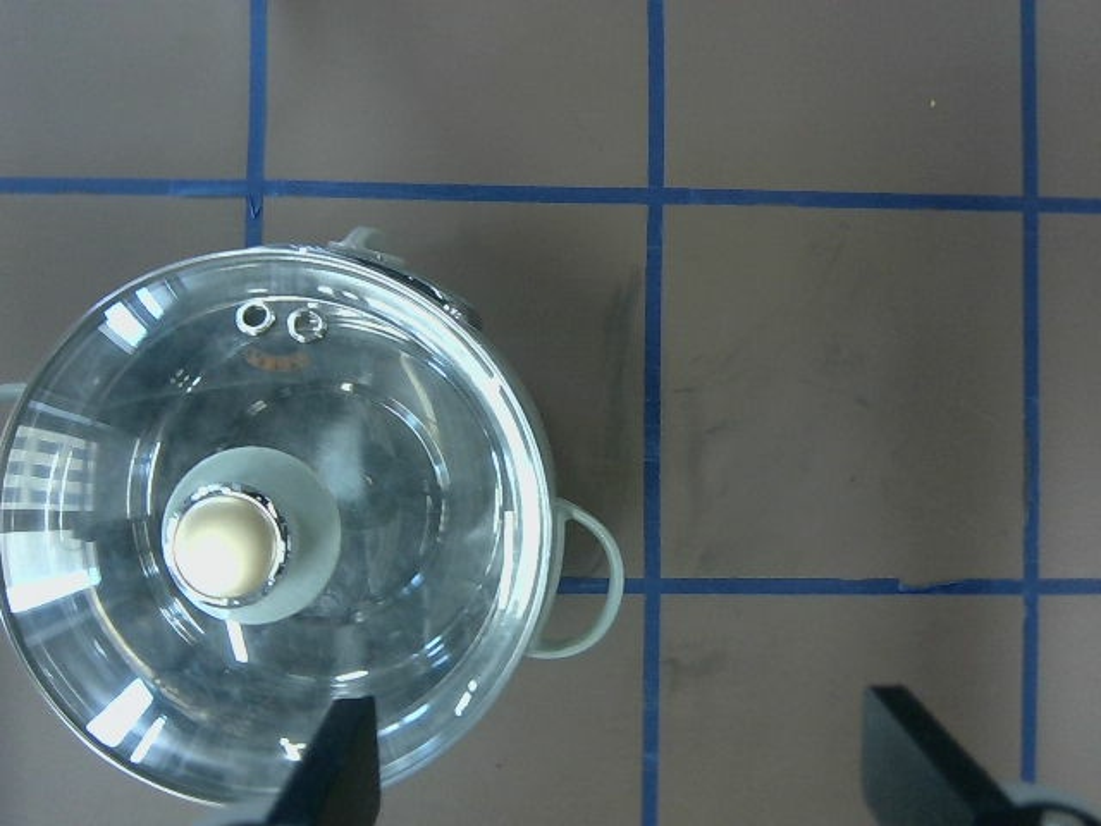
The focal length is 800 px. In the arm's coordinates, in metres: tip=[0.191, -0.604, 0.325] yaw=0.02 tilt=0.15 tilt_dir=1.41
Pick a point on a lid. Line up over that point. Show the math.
Lid: pixel (277, 494)
Spot straight below the gripper: (563, 541)
Gap right in the picture ≈ -0.111 m
Gap up in the picture ≈ 0.038 m
Picture right, in the arm's axes = (cos(yaw), sin(yaw)) = (cos(0.02), sin(0.02)) = (1.000, 0.020)
Picture up, in the arm's axes = (-sin(yaw), cos(yaw)) = (-0.020, 1.000)
Move = gap right × picture right + gap up × picture up = -0.111 × (1.000, 0.020) + 0.038 × (-0.020, 1.000) = (-0.112, 0.036) m
New position = tip + move = (0.191, -0.604) + (-0.112, 0.036) = (0.079, -0.568) m
Length of the move = √((-0.112)² + 0.036²) = 0.118 m
Lined up before moving (within 0.02 m)? 0.118 ≥ 0.02, so no
